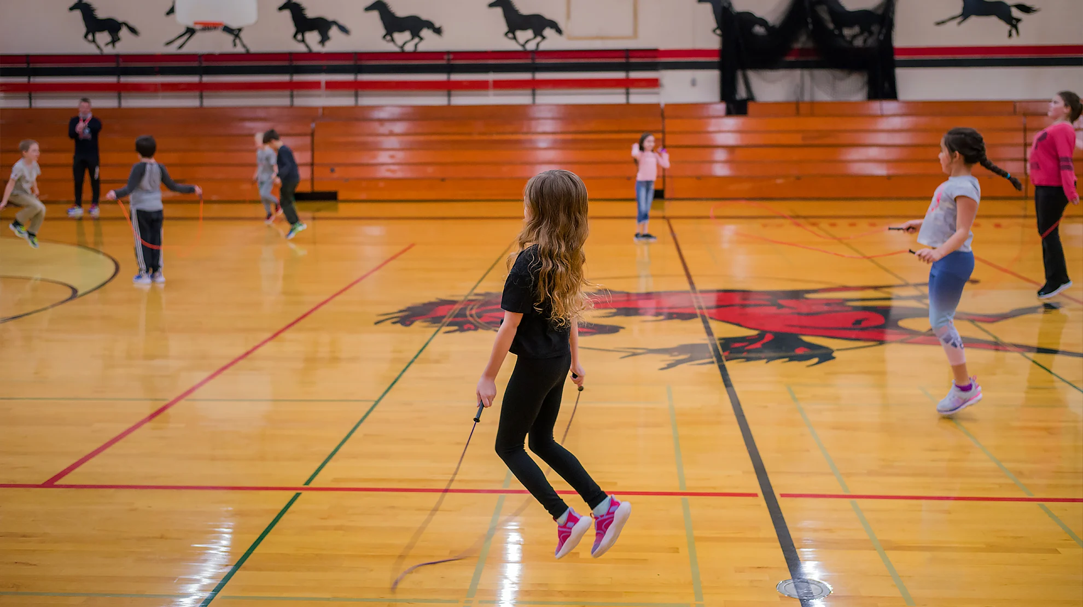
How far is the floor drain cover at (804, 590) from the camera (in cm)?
269.3
